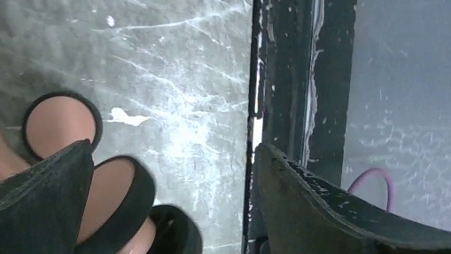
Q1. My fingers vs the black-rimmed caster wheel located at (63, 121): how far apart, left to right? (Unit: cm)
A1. 9.3 to the left

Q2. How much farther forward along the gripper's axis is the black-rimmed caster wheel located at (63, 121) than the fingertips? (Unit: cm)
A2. 9.8

